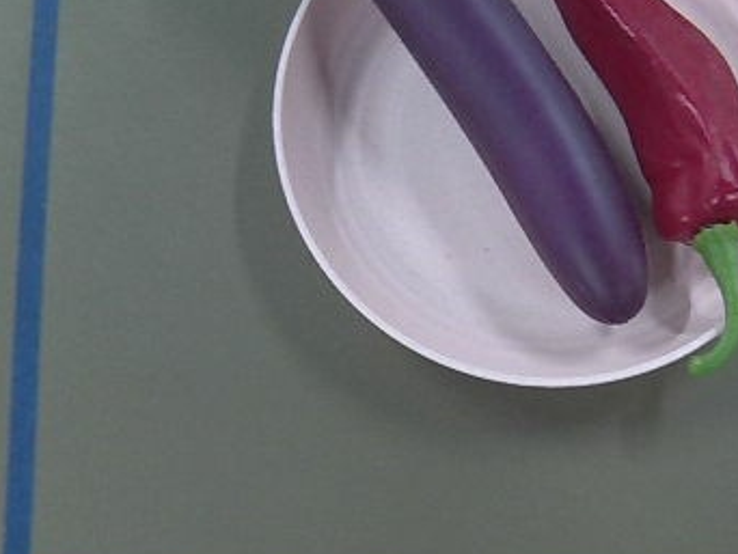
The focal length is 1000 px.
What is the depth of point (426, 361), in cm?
37.5
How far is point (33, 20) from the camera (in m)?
0.40
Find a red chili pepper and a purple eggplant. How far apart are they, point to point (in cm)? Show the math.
Red chili pepper: at (667, 76), depth ≈ 35.0 cm
Purple eggplant: at (452, 14), depth ≈ 33.9 cm
Offset across the image ≈ 7.7 cm
Depth offset = 35.0 - 33.9 = 1.1 cm
Distance = sqrt(offset across the image^2 + depth offset^2) = sqrt(7.7^2 + 1.1^2) = 7.8 cm
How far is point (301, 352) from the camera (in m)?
0.38
